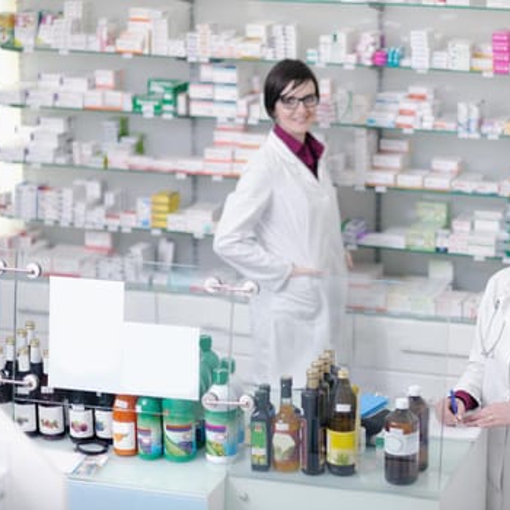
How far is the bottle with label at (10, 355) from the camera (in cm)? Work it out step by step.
Edges: (10, 336), (10, 378)
Physical span ≈ 13.3 cm
Span in the image = 378 - 336 = 42 px
Focal length ≈ 1200 px
Depth = focal length · physical span / span in the image = 1200 · 13.3 / 42 = 380.0 cm
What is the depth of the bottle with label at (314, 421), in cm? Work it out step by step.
Edges: (313, 369), (312, 475)
Physical span ≈ 30.2 cm
Span in the image = √((313 - 312)² + (475 - 369)²) = 106 px
Depth = focal length · physical span / span in the image = 1200 · 30.2 / 106 = 341.9 cm
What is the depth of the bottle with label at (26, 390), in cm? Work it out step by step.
Edges: (29, 346), (25, 433)
Physical span ≈ 26.8 cm
Span in the image = √((29 - 25)² + (433 - 346)²) = 87 px
Depth = focal length · physical span / span in the image = 1200 · 26.8 / 87 = 369.7 cm
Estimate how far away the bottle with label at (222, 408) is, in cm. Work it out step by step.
Edges: (217, 367), (223, 463)
Physical span ≈ 27.8 cm
Span in the image = √((223 - 217)² + (463 - 367)²) = 96 px
Depth = focal length · physical span / span in the image = 1200 · 27.8 / 96 = 347.5 cm
